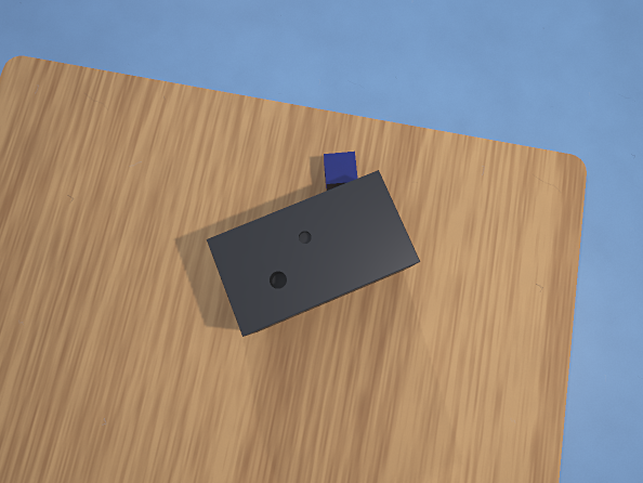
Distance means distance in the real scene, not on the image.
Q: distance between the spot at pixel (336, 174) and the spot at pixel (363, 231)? 5.6 cm
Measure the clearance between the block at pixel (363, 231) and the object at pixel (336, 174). 0.7 cm
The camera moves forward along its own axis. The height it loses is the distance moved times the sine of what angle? 82 degrees
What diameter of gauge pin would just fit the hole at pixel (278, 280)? 0.9 cm
